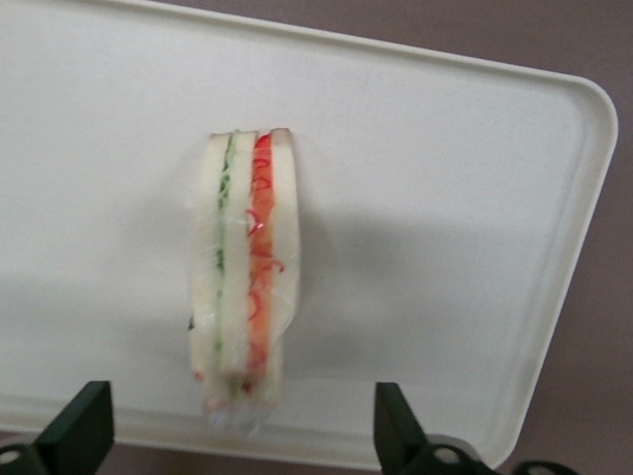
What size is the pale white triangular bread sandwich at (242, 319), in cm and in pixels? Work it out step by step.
Actual size ≈ 14.6 cm
Edges: (239, 423), (249, 131)
Size in the image = √((249 − 239)² + (423 − 131)²) = 292 px
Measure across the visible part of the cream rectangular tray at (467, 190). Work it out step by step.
Actual size ≈ 27.4 cm
Edges: (204, 452), (278, 24)
Size in the image = √((278 − 204)² + (452 − 24)²) = 434 px
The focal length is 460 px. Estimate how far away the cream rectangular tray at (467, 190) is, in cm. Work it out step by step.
Depth = focal length × actual size ÷ size in the image = 460 × 27.4 ÷ 434 = 29.0 cm
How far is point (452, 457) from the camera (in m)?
0.103
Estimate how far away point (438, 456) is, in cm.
10.5
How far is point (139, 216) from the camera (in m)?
0.272
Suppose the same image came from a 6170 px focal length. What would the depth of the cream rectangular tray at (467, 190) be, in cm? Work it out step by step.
Depth = focal length × actual size ÷ size in the image = 6170 × 27.4 ÷ 434 = 389.5 cm
